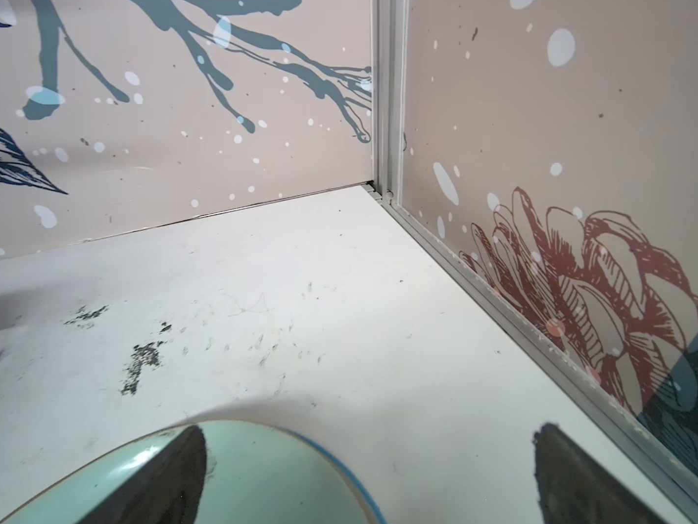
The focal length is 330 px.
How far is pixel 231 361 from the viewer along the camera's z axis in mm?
271

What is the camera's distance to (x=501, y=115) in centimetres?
29.8

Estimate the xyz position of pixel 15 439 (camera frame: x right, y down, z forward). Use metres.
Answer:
(-0.217, 0.109, 0.235)

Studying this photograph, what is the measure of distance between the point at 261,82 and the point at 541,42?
0.335 metres

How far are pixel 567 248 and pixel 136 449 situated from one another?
33.5 centimetres

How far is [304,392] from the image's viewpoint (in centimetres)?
24.6

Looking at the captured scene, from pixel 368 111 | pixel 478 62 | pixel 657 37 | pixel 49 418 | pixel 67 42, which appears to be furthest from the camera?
pixel 368 111

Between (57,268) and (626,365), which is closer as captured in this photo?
(626,365)

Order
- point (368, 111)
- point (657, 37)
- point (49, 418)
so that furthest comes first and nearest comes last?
point (368, 111), point (49, 418), point (657, 37)

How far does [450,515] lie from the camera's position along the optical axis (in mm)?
182

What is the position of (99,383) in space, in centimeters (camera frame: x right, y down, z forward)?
(-18.7, 8.5, 26.5)

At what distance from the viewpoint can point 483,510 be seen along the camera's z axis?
0.182m

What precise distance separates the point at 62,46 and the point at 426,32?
39.6 cm

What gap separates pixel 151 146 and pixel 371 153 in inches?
12.12

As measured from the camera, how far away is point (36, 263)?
1.291 ft

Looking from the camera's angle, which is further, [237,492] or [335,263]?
[335,263]

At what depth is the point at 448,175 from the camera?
0.406 m

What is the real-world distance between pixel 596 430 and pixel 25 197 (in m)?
0.610

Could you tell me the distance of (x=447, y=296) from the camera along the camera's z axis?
315 millimetres

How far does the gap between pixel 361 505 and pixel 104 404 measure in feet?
0.662

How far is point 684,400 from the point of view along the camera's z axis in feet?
0.715

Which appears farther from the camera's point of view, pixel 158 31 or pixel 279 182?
pixel 279 182

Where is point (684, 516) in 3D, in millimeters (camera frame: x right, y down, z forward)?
(185, 131, 172)
